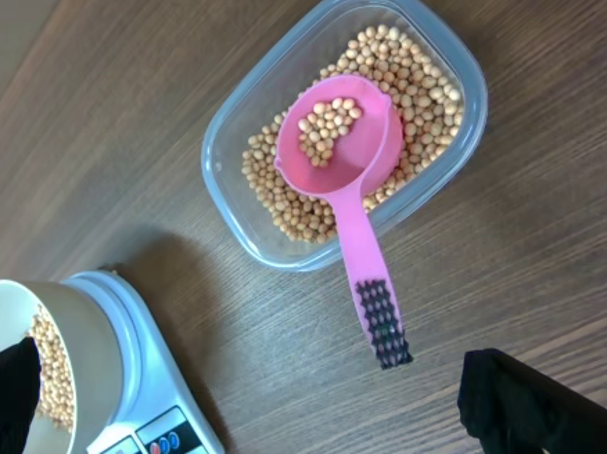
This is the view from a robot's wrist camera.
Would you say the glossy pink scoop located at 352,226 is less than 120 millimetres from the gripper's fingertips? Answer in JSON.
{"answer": false}
